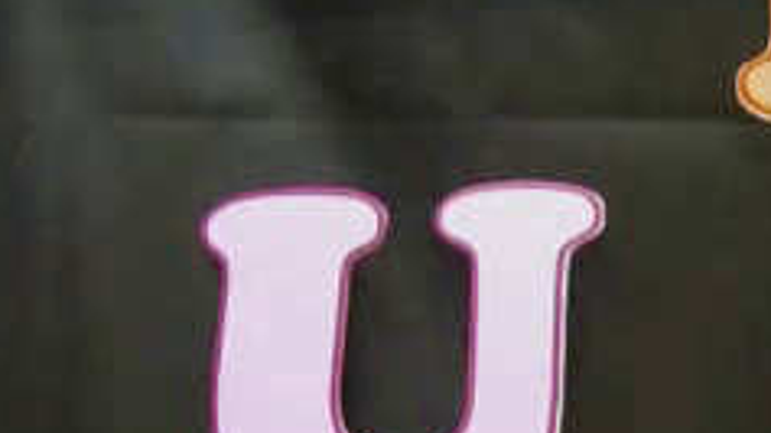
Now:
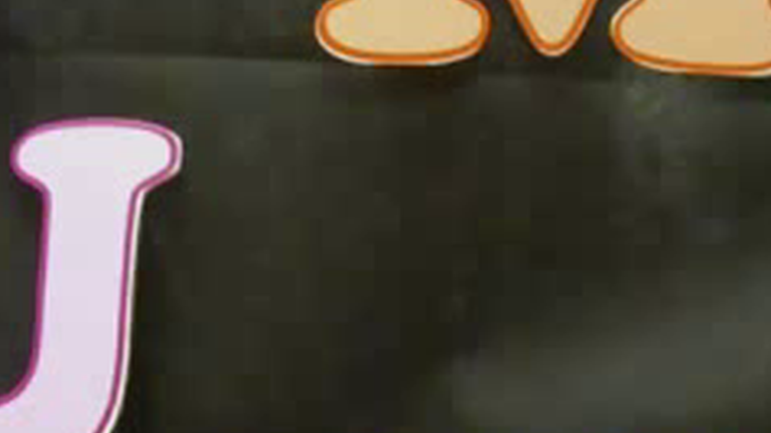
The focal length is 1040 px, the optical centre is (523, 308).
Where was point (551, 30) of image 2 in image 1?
out of view
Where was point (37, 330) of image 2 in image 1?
[469, 384]
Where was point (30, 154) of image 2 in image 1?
[453, 216]
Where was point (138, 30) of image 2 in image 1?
[552, 95]
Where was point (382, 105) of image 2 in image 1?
out of view
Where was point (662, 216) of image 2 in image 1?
out of view
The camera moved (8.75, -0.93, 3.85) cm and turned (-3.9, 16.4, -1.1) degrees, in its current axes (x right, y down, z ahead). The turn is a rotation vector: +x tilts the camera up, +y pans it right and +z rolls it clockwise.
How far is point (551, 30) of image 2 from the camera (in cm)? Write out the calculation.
Same point in image 1: out of view, so can't triangulate
Depth by eye ≈ 70.8 cm
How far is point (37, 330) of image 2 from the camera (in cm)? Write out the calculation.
Same point in image 1: (469, 384)
Lens distortion: too large to triangulate
Depth by eye ≈ 67.0 cm
